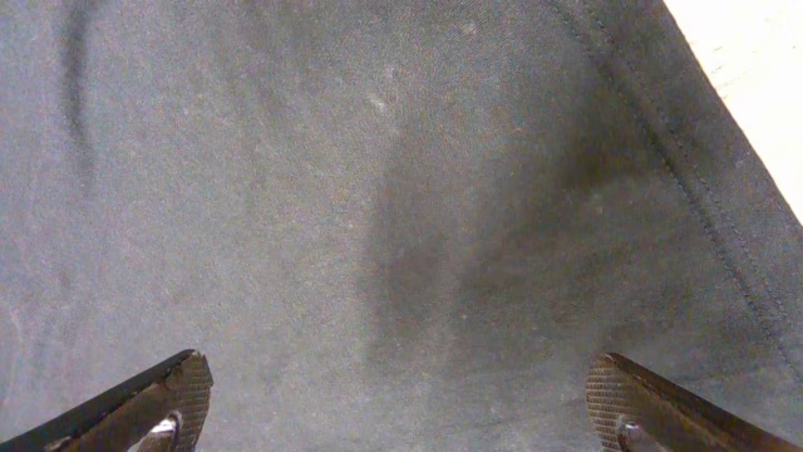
Up or down relative to the camera picture to get the arm pointing at the dark fabric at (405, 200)? Up.
How far does the arm still need to advance before the fingertips are even with the dark fabric? No need to be exact. ~3 in.
